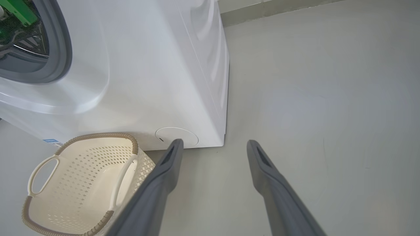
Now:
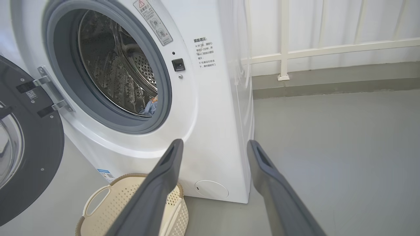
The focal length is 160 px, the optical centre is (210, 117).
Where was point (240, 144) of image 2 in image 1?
[191, 66]
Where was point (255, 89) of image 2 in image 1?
[223, 12]
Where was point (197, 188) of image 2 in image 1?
[161, 139]
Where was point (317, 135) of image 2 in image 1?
[303, 55]
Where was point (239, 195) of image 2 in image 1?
[211, 138]
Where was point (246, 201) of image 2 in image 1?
[221, 144]
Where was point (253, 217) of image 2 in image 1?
[231, 159]
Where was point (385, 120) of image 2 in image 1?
[381, 27]
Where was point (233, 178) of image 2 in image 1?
[196, 119]
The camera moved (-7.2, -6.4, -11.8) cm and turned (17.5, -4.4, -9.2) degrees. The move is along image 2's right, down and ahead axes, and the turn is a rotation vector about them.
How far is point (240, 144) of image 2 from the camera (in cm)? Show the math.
Same point in image 1: (191, 66)
Lens distortion: small
With the camera's turn undone = (191, 66) rotated by (-17.5, 4.4, 9.2) degrees = (208, 115)
Parallax in x = 208 − 240 = -32 px
Pixels from centre = 208 − 210 = -2 px
Depth = (focal length × move right − pixels from centre × move ahead) ÷ parallax = (160 × (-7.2) − (-2) × (-11.8)) ÷ (-32) = (-1152 − 23.6) ÷ (-32) = -1175.6 ÷ (-32) = 36.7 cm
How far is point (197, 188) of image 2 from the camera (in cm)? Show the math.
Same point in image 1: (161, 139)
Lens distortion: small
With the camera's turn undone = (161, 139) rotated by (-17.5, 4.4, 9.2) degrees = (163, 183)
Parallax in x = 163 − 197 = -34 px
Pixels from centre = 163 − 210 = -47 px
Depth = (focal length × move right − pixels from centre × move ahead) ÷ parallax = (160 × (-7.2) − (-47) × (-11.8)) ÷ (-34) = (-1152 − 554.6) ÷ (-34) = -1706.6 ÷ (-34) = 50.2 cm
